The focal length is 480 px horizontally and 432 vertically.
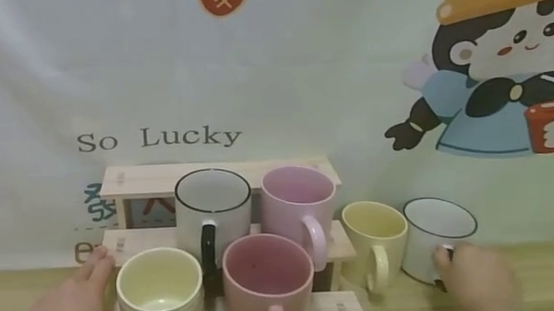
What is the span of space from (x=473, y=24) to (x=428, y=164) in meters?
0.21

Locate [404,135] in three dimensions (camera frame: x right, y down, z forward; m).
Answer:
(0.155, -0.031, 0.653)

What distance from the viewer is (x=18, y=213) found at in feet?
2.06

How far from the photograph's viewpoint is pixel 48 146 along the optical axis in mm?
572

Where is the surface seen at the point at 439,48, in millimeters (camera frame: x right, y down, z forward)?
(181, -139, 583)

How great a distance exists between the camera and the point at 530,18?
58.1 cm

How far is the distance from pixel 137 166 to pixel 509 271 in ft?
1.45

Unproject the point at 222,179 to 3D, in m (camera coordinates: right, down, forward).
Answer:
(-0.064, 0.030, 0.559)

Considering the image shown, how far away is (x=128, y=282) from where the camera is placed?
20.21 inches

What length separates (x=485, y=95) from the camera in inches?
25.36

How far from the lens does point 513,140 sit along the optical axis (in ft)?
2.25

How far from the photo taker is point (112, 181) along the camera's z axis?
1.933 feet

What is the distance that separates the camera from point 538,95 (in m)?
0.66

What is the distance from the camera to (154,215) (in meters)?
0.68
